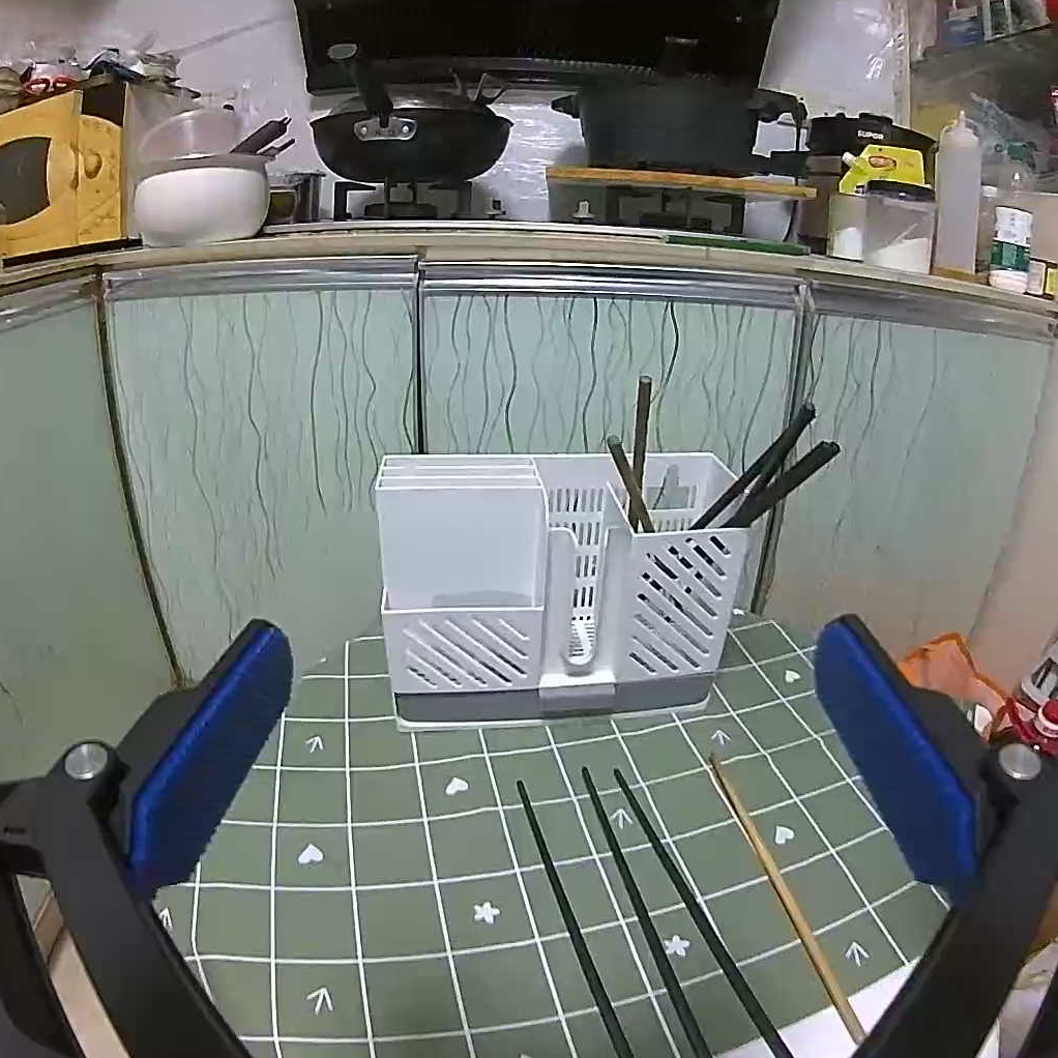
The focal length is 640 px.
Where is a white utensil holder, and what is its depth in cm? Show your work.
Pixel: (615, 619)
Endpoints: (385, 589), (739, 584)
Size in pixels = √((739 - 385)² + (589 - 584)²) = 354 px
Physical size ≈ 23.8 cm
Distance = focal length × physical size / size in pixels = 640 × 23.8 / 354 = 43.0 cm
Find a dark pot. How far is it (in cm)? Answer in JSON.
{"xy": [408, 134], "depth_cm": 79.4}
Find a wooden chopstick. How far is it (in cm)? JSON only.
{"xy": [725, 783], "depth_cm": 38.2}
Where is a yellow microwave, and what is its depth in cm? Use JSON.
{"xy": [40, 171], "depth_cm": 74.2}
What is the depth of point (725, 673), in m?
0.503
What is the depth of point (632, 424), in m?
0.755
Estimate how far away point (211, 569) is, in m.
0.828
